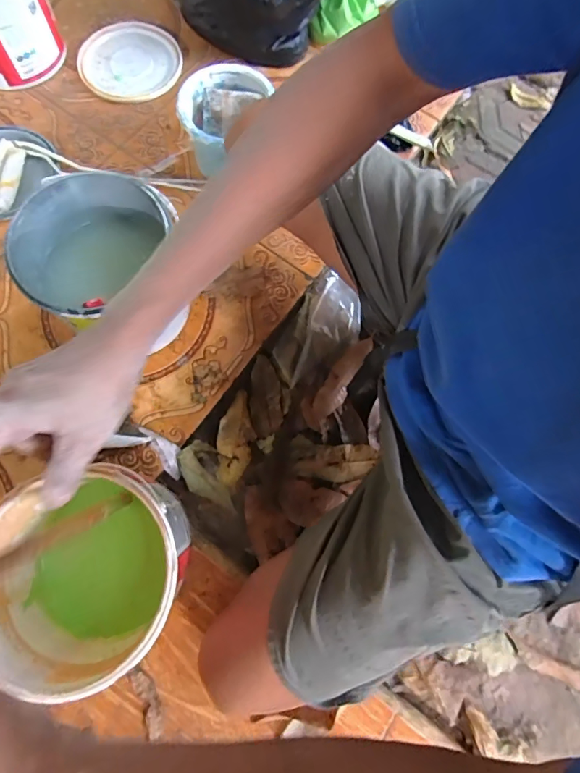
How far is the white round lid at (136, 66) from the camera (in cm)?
80.2
